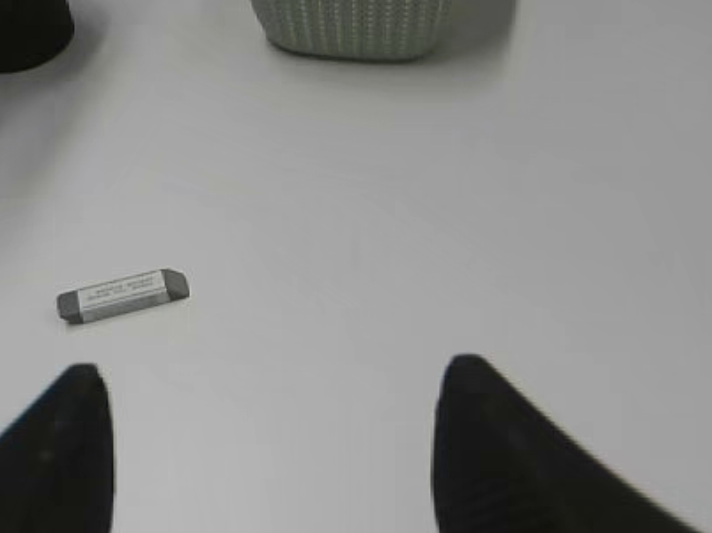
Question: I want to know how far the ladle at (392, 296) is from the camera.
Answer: Not in this picture.

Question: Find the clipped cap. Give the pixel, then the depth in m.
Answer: Not in the image.

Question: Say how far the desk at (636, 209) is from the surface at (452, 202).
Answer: 0.094 m.

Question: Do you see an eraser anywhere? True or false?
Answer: True.

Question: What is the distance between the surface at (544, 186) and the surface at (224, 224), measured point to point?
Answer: 0.175 m.

